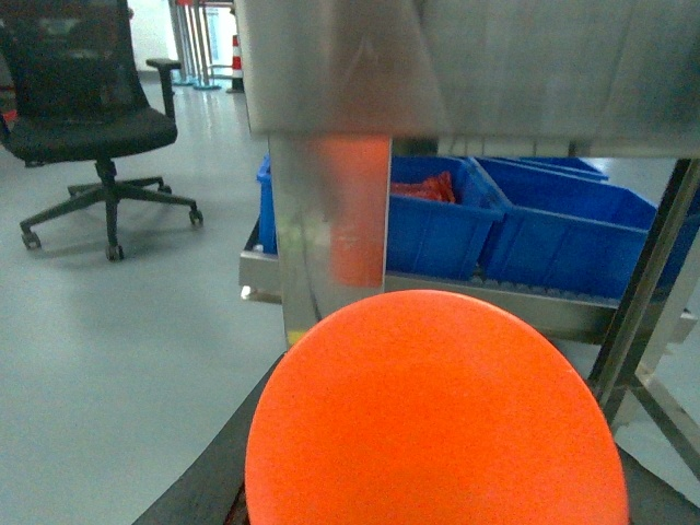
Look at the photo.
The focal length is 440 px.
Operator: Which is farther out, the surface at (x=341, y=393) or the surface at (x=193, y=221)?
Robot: The surface at (x=193, y=221)
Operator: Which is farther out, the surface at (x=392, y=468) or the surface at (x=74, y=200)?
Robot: The surface at (x=74, y=200)
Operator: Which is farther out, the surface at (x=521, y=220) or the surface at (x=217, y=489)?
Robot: The surface at (x=521, y=220)
